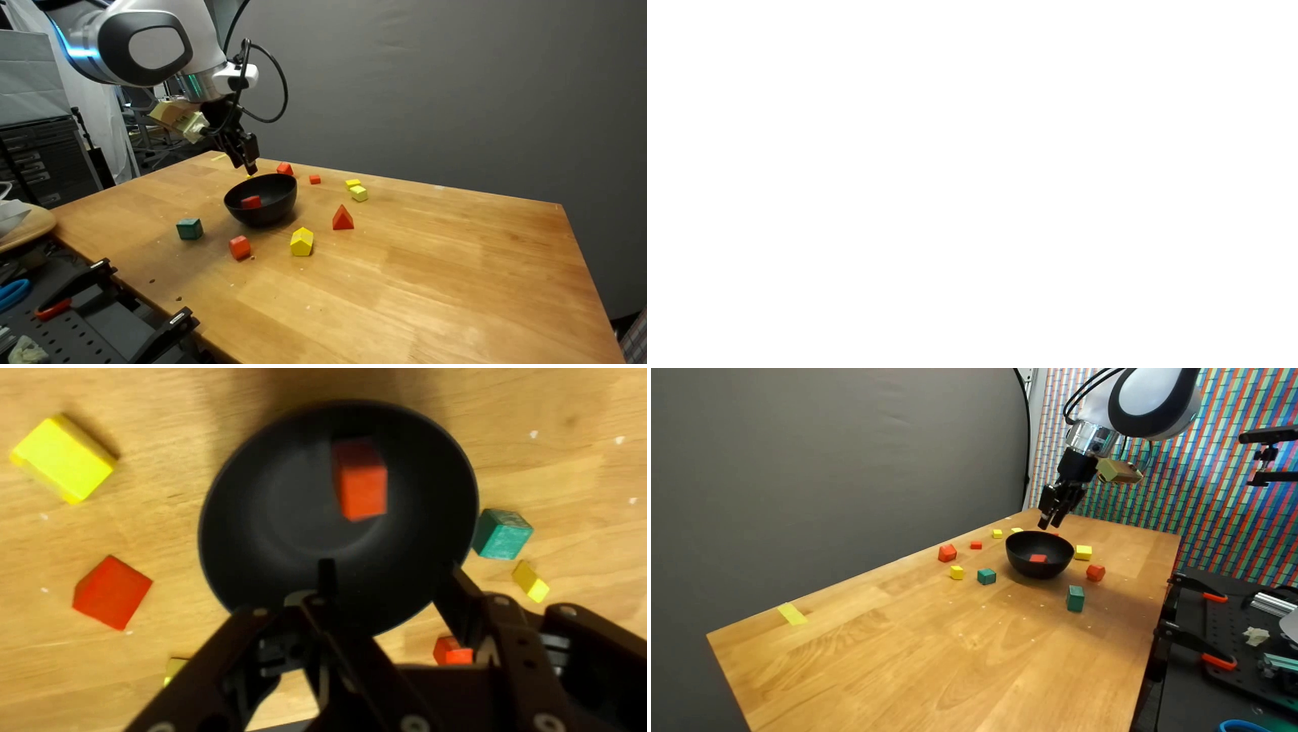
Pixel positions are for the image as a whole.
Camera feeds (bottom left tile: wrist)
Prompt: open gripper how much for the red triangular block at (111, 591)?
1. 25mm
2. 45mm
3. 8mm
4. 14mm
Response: 2. 45mm

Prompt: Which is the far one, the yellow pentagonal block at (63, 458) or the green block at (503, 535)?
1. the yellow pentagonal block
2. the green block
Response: 2. the green block

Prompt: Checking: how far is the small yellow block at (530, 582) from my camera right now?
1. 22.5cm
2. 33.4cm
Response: 2. 33.4cm

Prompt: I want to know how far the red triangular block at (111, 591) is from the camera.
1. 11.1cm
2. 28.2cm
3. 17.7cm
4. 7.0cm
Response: 2. 28.2cm

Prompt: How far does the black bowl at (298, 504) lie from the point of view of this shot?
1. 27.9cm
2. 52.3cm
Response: 1. 27.9cm

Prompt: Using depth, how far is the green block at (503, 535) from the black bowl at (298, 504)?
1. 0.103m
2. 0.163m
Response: 2. 0.163m

